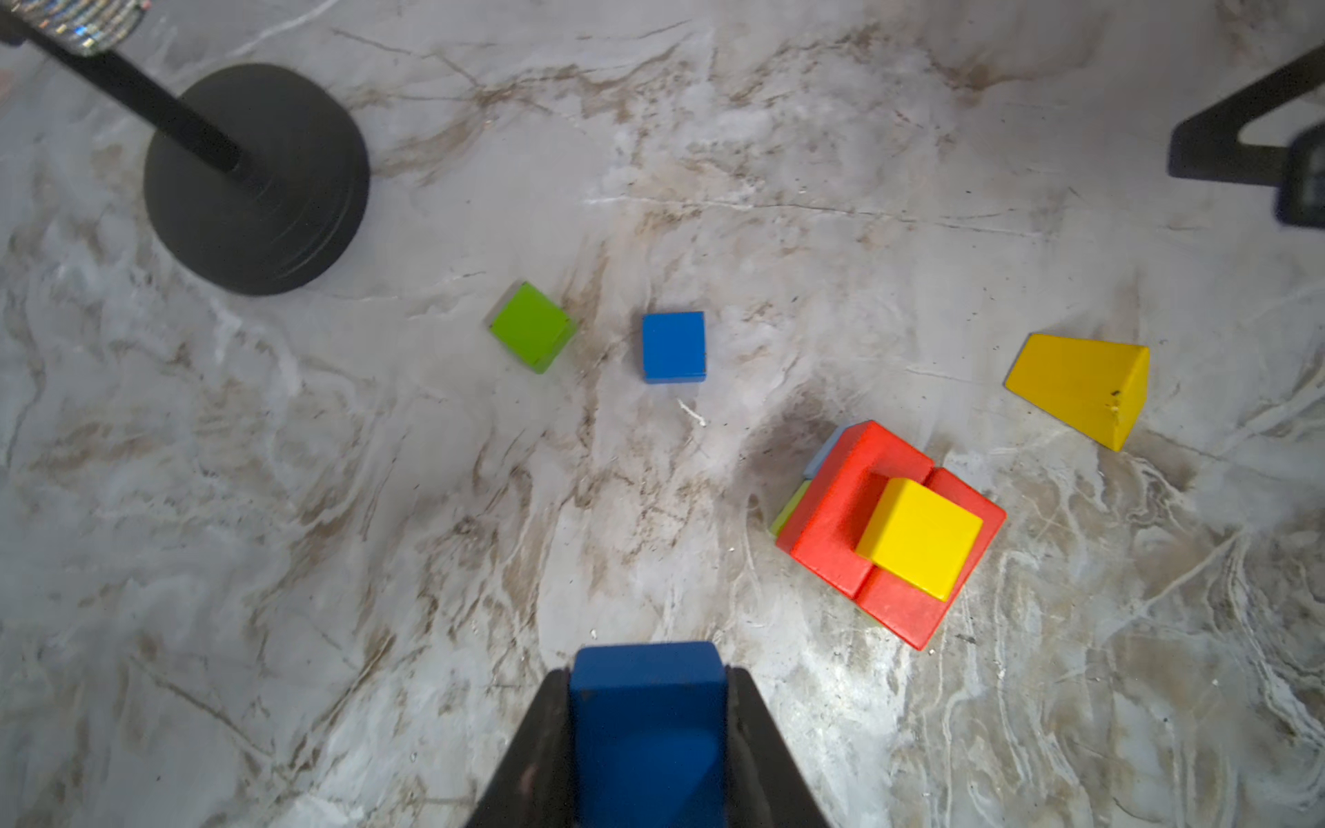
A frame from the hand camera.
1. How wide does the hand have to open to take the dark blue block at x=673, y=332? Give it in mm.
29 mm.
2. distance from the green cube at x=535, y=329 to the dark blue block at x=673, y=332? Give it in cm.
6.6 cm.
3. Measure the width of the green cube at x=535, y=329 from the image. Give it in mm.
33 mm.
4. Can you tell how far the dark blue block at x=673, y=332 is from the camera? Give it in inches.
8.7 in.
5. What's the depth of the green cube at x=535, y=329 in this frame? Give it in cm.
22.5 cm.
